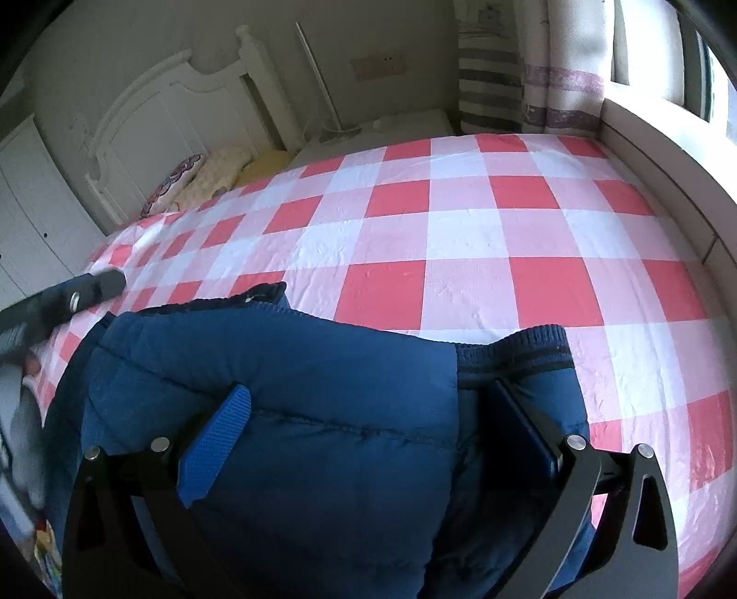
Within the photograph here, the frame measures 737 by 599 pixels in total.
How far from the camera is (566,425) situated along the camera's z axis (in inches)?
3.32

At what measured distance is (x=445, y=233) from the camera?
200 millimetres

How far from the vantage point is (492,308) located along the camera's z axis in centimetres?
15.3

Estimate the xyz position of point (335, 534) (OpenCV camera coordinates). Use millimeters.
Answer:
(-13, 81, 76)

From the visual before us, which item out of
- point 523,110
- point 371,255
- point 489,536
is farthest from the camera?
point 523,110

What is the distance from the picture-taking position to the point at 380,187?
263mm

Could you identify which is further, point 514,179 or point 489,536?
point 514,179

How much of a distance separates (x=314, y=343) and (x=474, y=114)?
70.0 cm

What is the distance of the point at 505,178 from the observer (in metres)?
0.223

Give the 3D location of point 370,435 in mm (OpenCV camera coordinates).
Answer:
(0, 50, 102)

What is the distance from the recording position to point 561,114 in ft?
0.758

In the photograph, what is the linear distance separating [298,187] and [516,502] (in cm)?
35.4

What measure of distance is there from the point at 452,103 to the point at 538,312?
94.8 cm

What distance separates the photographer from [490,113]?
512 mm

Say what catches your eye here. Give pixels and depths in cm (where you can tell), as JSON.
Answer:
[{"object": "darker navy-striped ribbed cuff", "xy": [515, 352], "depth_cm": 11.0}, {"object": "bedsheet", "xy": [460, 240], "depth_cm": 19.1}, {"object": "headboard", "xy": [152, 124]}, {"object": "puffer jacket", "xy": [295, 414], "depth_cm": 10.8}]

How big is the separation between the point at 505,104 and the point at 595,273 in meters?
0.567

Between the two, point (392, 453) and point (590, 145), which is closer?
point (392, 453)

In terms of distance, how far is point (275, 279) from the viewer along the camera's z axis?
22.1 centimetres
